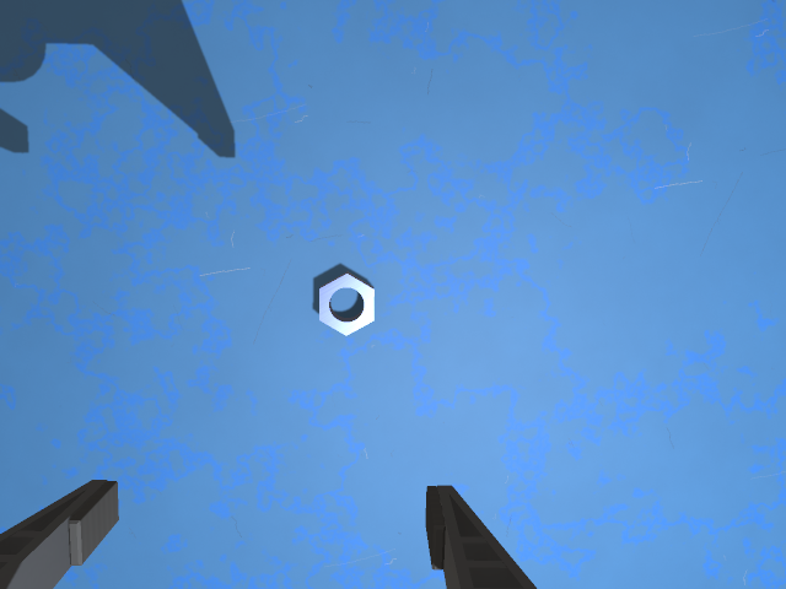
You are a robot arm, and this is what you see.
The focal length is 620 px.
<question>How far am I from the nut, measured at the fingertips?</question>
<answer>Estimated at 237 millimeters.</answer>
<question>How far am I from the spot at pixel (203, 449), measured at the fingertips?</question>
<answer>Estimated at 279 millimeters.</answer>
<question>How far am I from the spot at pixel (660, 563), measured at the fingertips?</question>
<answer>Estimated at 371 millimeters.</answer>
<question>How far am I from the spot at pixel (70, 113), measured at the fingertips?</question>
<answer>Estimated at 320 millimeters.</answer>
